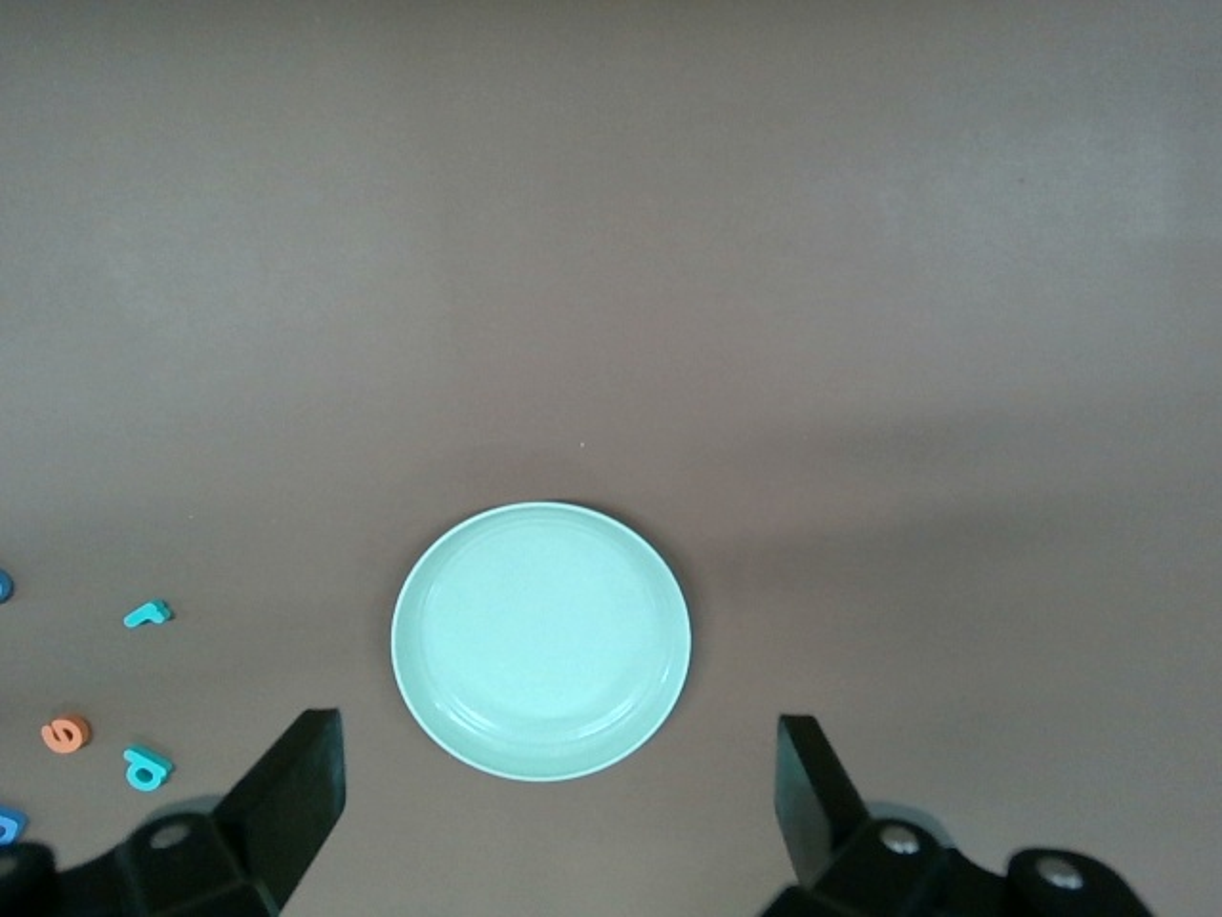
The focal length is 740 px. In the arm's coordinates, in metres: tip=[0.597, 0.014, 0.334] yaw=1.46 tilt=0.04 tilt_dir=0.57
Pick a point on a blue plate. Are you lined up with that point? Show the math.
Blue plate: at (541, 631)
Going straight down, the gripper lands at: (581, 477)
Error right in the image ~ -0.029 m
Error up in the image ~ -0.108 m
Image right, in the arm's axes = (cos(yaw), sin(yaw)) = (cos(1.46), sin(1.46)) = (0.111, 0.994)
Image up, in the arm's axes = (-sin(yaw), cos(yaw)) = (-0.994, 0.111)
Move = error right * image right + error up * image up = -0.029 * (0.111, 0.994) + (-0.108) * (-0.994, 0.111) = (0.104, -0.041) m
New position = tip + move = (0.597, 0.014) + (0.104, -0.041) = (0.701, -0.027) m
Length of the move = sqrt(0.104**2 + (-0.041)**2) = 0.112 m
Lined up (within 0.02 m)? 0.112 >= 0.02, so no
